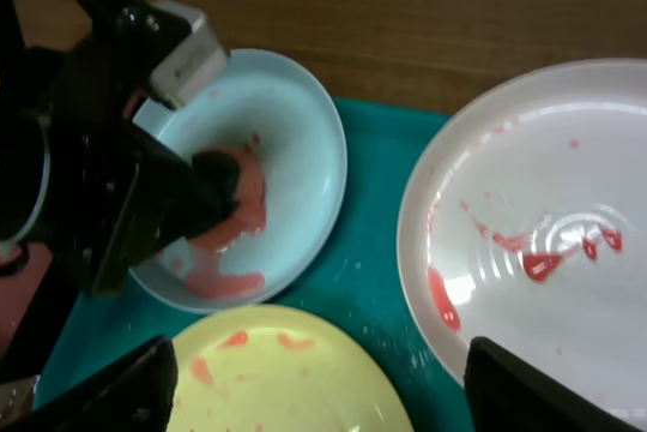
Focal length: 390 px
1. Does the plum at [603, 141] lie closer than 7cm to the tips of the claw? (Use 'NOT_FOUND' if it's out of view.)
NOT_FOUND
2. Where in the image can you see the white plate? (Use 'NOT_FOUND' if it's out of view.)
[562, 228]
